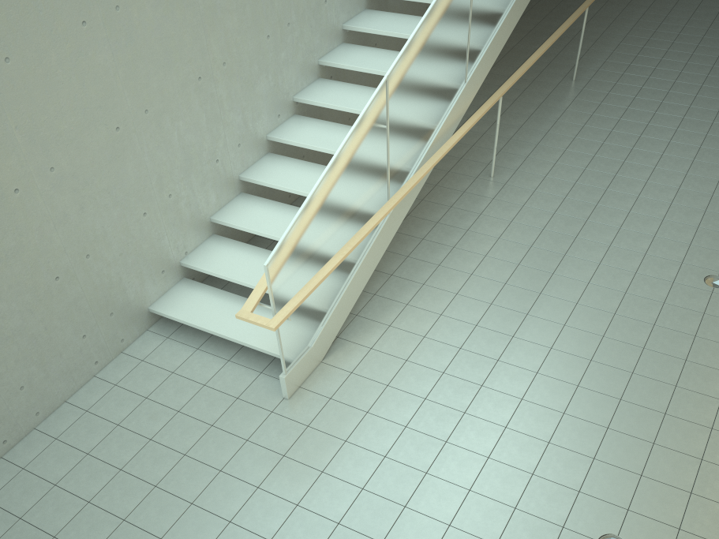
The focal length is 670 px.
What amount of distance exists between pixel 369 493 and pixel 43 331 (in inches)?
104

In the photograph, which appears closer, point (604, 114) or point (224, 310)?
point (224, 310)

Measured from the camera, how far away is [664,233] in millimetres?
6678

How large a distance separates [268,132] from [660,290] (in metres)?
3.81

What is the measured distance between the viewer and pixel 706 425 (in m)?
4.66

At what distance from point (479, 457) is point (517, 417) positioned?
19.1 inches

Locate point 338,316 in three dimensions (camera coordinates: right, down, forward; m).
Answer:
(-0.17, 0.37, 5.51)

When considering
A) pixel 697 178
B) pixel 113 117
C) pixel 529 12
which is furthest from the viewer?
pixel 529 12

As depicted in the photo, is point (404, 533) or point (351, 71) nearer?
point (404, 533)

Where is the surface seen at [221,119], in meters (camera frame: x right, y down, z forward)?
(-1.16, -1.19, 6.25)

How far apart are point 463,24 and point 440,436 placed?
3.50 meters

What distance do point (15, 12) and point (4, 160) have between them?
0.81 m

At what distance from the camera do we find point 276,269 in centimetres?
459

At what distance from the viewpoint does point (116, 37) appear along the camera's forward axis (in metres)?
5.14

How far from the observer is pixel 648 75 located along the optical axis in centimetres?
964

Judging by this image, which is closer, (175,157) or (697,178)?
(175,157)

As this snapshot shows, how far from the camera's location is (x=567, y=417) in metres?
4.80

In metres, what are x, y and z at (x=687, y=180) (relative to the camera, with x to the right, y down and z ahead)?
(3.38, -0.86, 7.46)

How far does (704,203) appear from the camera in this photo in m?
7.07

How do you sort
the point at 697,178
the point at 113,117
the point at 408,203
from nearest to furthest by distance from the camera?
the point at 113,117
the point at 408,203
the point at 697,178

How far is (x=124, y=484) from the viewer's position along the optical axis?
4.46 metres

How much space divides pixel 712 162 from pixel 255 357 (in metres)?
5.39

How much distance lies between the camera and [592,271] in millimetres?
6241
